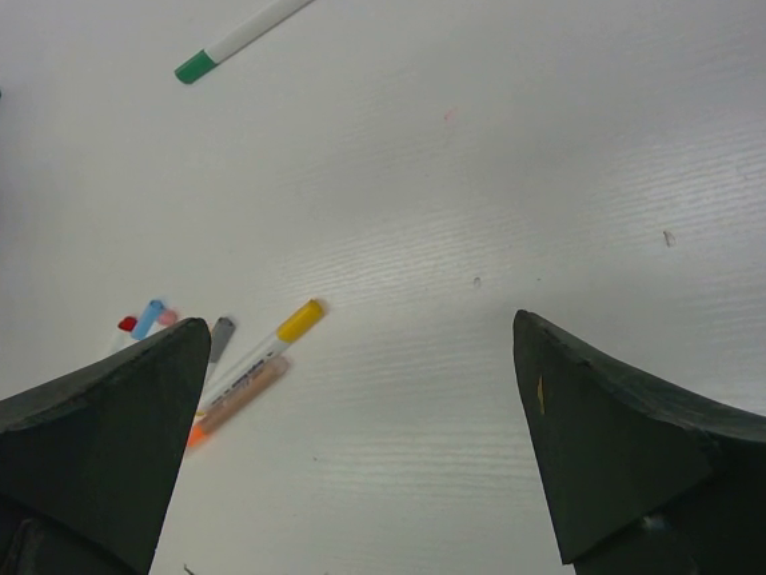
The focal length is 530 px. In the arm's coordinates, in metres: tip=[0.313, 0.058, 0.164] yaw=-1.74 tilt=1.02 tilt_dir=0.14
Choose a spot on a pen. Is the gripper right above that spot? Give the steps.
Pen: pixel (308, 315)
Going straight down, the gripper lands at: (489, 311)
Offset right in the image: about -0.106 m
Offset up in the image: about -0.002 m
Image right, in the arm's axes = (cos(yaw), sin(yaw)) = (cos(-1.74), sin(-1.74)) = (-0.168, -0.986)
Image up, in the arm's axes = (-sin(yaw), cos(yaw)) = (0.986, -0.168)
Move = offset right * image right + offset up * image up = -0.106 * (-0.168, -0.986) + (-0.002) * (0.986, -0.168) = (0.016, 0.105) m
Goal = tip + move = (0.313, 0.058) + (0.016, 0.105) = (0.329, 0.163) m
Length of the move = sqrt(0.016^2 + 0.105^2) = 0.106 m
Lined up (within 0.02 m)? 0.106 >= 0.02, so no
